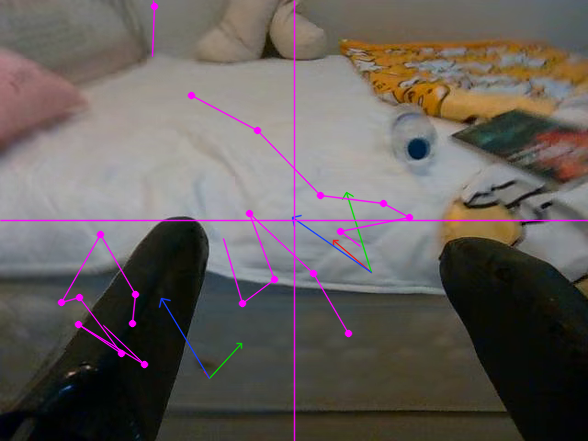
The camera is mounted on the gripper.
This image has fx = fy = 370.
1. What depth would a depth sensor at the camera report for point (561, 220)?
429mm
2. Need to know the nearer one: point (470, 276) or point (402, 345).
Point (470, 276)
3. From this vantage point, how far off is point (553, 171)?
487mm
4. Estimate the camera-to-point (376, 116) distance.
770mm
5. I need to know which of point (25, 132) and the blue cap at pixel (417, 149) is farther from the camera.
Point (25, 132)
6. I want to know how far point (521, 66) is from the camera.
1100mm
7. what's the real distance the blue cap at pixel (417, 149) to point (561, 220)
188mm
